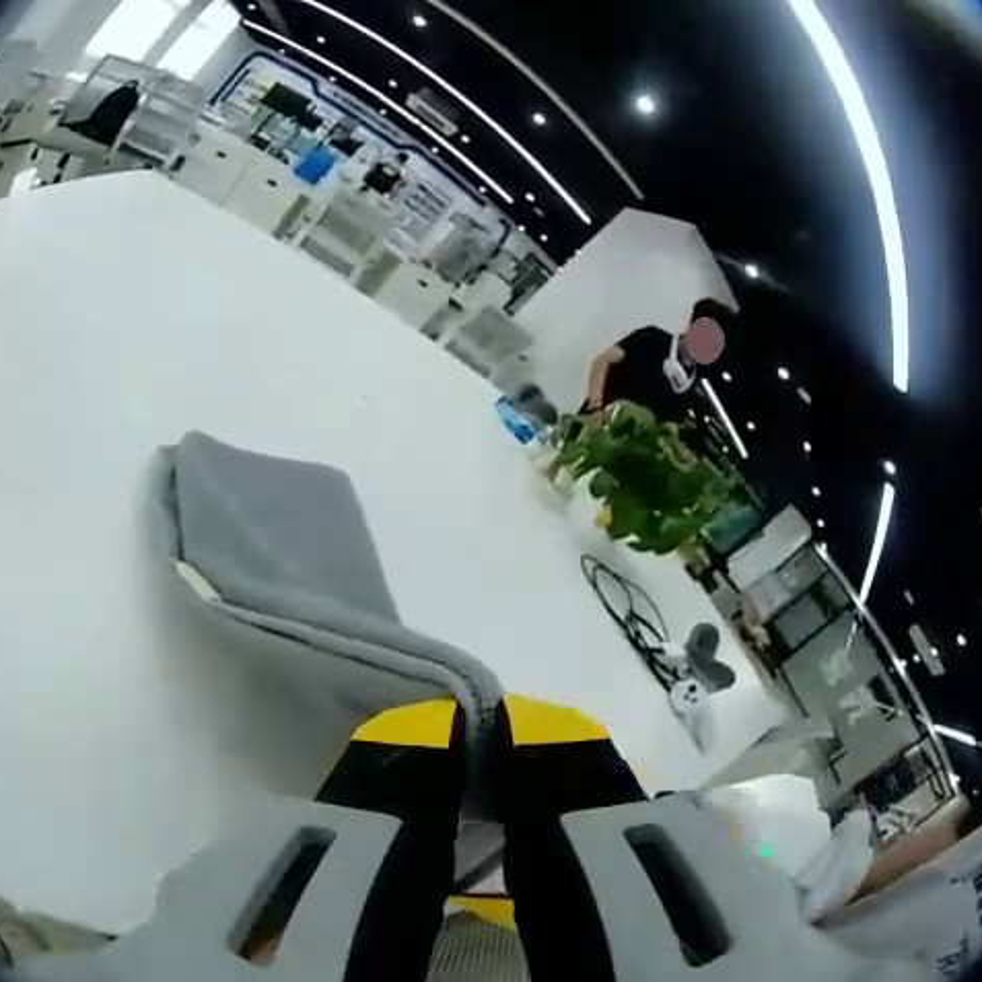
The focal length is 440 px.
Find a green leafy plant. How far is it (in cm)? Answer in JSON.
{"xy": [659, 488], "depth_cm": 78.0}
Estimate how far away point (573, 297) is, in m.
3.506
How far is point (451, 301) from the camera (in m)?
2.736
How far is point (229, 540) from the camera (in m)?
0.240
